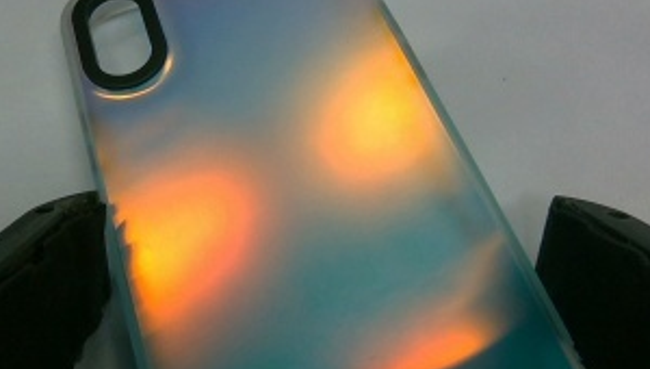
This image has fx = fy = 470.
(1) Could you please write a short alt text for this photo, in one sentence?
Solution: A shiny, translucent item with glowing patches of color lies on a pale surface between two dark gripper fingers.
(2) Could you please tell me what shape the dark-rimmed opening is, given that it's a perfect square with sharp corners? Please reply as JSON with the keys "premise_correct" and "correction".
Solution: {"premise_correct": false, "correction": "The dark-rimmed opening is an elongated oval with rounded ends, not a square with sharp corners."}
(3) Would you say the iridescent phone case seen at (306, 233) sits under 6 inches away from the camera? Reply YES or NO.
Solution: YES.
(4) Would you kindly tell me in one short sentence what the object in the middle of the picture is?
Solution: It is a phone case with an iridescent finish.
